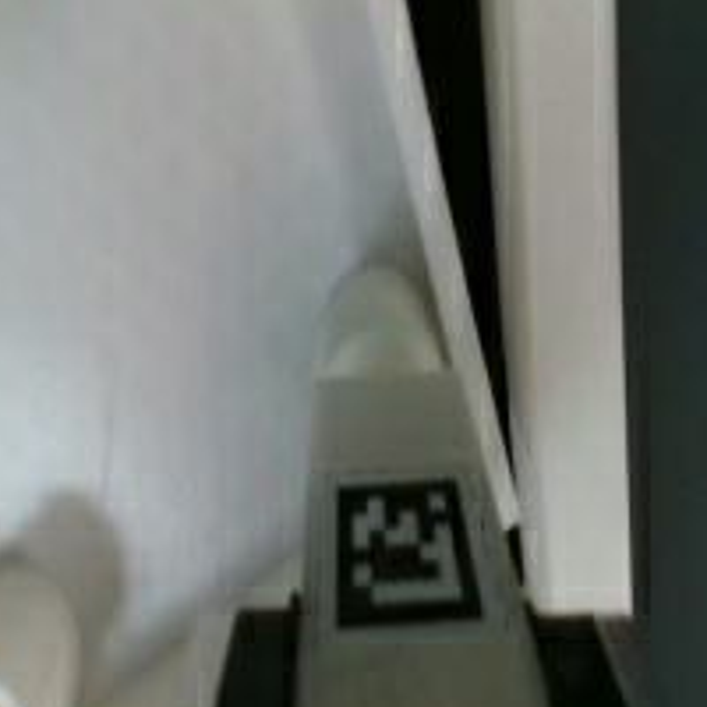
distance camera to the surface at (567, 302) = 5 inches
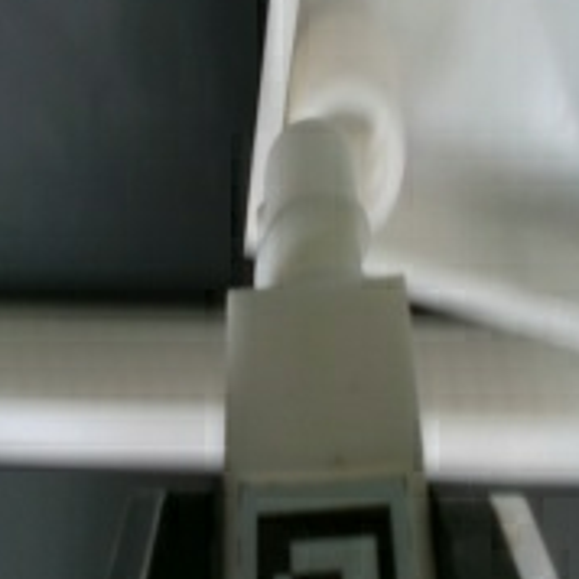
distance camera to the slab at (489, 95) = 6 inches
